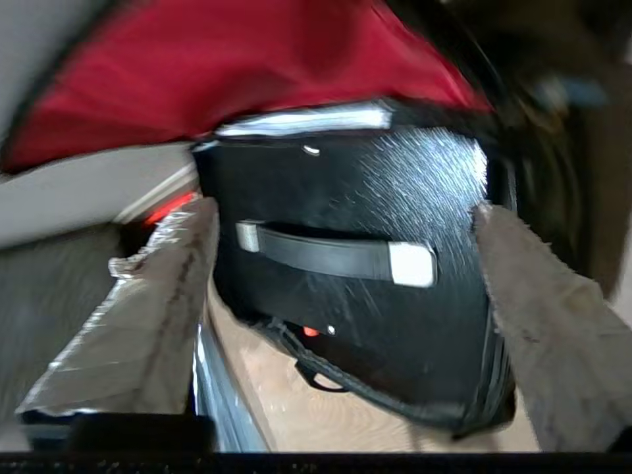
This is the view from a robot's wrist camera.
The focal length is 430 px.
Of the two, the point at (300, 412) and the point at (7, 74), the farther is the point at (300, 412).
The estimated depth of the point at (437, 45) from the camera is 19.9 centimeters.
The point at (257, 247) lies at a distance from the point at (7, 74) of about 21.8 centimeters.
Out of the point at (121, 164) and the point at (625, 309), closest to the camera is the point at (625, 309).
